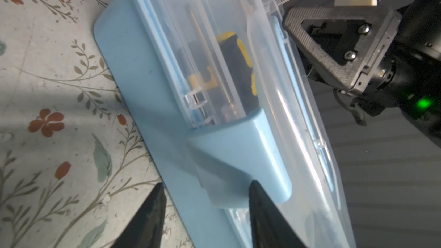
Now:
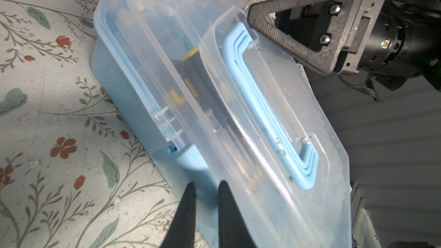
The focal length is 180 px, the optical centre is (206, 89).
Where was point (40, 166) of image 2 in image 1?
[12, 142]
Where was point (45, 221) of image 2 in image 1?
[9, 220]
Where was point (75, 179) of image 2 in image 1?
[57, 165]
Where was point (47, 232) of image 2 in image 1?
[10, 236]
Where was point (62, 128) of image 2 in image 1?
[48, 97]
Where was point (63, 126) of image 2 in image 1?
[50, 95]
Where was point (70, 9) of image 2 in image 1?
out of view
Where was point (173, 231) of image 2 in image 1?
on the gripper
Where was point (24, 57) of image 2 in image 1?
out of view
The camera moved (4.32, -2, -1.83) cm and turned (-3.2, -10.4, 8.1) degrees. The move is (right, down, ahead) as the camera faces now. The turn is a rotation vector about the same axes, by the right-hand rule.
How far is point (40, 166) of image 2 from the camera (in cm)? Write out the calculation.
Same point in image 1: (12, 142)
Lens distortion: small, but non-square pixels can throw off triangulation
Depth by eye: about 13.6 cm
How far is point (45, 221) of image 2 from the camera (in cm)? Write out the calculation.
Same point in image 1: (9, 220)
Lens distortion: small, but non-square pixels can throw off triangulation
Depth by eye: about 12.8 cm
